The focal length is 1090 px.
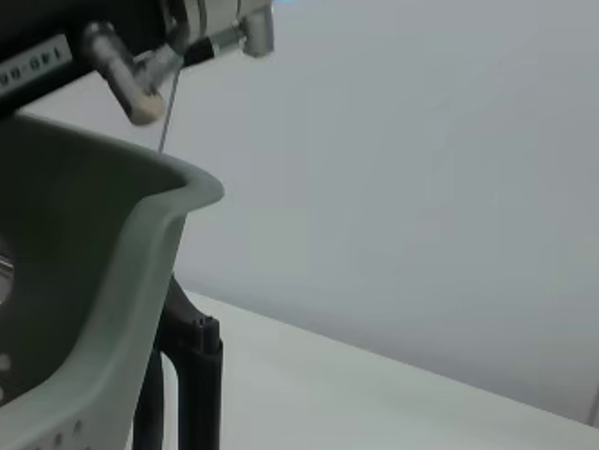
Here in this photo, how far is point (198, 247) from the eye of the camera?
0.89 m

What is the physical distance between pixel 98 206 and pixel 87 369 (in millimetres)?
96

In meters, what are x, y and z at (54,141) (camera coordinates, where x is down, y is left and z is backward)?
(-0.024, 0.071, -0.320)

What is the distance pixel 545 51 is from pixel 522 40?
0.02 m

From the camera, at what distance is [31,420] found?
20.4 cm

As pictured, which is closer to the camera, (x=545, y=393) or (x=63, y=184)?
(x=63, y=184)

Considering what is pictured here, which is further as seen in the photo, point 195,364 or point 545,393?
point 545,393

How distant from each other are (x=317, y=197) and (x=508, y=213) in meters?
0.15

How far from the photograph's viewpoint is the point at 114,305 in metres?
0.23

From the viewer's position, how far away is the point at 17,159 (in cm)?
32.4

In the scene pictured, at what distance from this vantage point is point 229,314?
856 mm

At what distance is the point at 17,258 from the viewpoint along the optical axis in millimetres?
328

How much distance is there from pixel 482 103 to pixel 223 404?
1.012 feet

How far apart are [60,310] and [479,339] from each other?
56.7cm

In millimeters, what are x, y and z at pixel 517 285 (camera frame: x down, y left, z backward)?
(46, -165, -833)

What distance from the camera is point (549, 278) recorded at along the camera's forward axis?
0.83 m

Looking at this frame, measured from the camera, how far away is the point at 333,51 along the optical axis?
83.9 centimetres

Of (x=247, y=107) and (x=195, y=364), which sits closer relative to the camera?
(x=195, y=364)

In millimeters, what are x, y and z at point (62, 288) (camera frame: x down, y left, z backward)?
(19, 70, -323)

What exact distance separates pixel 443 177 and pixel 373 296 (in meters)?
0.11

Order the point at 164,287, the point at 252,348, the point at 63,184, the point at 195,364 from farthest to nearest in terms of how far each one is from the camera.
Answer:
the point at 252,348
the point at 195,364
the point at 63,184
the point at 164,287

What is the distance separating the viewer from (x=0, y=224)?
1.077 ft

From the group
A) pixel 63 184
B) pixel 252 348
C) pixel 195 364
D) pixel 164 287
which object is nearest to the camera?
pixel 164 287
